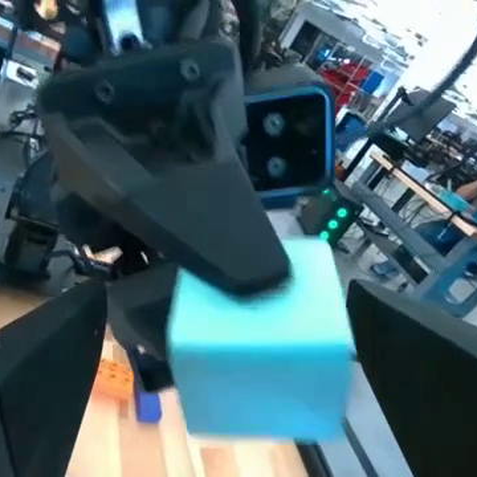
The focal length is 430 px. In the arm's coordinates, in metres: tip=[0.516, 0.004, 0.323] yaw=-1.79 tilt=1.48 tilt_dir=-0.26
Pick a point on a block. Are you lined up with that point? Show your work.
Block: pixel (261, 349)
Going straight down, the gripper lands at: (226, 306)
Error right in the picture ≈ 0.001 m
Error up in the picture ≈ -0.023 m
Picture right, in the arm's axes = (cos(yaw), sin(yaw)) = (cos(-1.79), sin(-1.79)) = (-0.217, -0.976)
Picture up, in the arm's axes = (-sin(yaw), cos(yaw)) = (0.976, -0.217)
Move = error right × picture right + error up × picture up = 0.001 × (-0.217, -0.976) + (-0.023) × (0.976, -0.217) = (-0.023, 0.004) m
Target = tip + move = (0.516, 0.004) + (-0.023, 0.004) = (0.493, 0.008) m
Length of the move = √((-0.023)² + 0.004²) = 0.023 m
Lined up (within 0.02 m)? 0.023 ≥ 0.02, so no
